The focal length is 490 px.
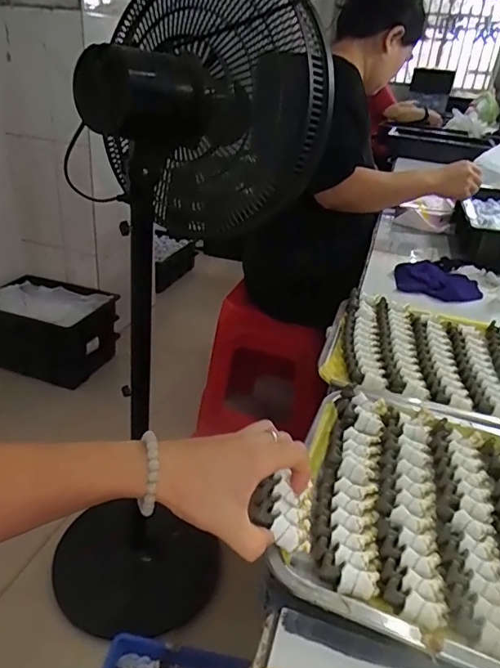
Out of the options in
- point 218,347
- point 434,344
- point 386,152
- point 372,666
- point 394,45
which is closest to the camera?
point 372,666

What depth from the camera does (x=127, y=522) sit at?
119.3 centimetres

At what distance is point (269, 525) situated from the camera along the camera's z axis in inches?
14.45

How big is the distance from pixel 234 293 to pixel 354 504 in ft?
3.481

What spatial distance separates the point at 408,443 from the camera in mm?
491

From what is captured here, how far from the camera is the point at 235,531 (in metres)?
0.344

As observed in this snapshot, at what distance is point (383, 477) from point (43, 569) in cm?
99.0

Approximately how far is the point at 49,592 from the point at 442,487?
101.3 centimetres

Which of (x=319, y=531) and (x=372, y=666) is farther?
(x=319, y=531)

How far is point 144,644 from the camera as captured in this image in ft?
3.458

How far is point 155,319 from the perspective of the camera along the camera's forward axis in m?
2.611

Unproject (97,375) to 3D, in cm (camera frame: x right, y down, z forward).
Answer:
(-58.3, 15.9, 189.3)

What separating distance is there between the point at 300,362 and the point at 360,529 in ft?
3.129

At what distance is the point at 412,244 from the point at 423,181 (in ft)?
0.822

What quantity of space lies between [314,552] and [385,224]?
1.052m

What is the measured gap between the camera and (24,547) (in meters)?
1.144

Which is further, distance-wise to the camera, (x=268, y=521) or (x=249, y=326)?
(x=249, y=326)

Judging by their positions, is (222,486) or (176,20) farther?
(176,20)

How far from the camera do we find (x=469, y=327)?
28.69 inches

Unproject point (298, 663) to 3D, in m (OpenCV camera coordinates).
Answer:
(0.032, 0.216, 0.334)

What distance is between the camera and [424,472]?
18.34 inches

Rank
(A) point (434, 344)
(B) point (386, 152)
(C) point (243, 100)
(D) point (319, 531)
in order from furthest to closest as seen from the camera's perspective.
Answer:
(B) point (386, 152) > (C) point (243, 100) > (A) point (434, 344) > (D) point (319, 531)

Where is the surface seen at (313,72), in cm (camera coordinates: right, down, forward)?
(9.0, -37.1, 68.9)
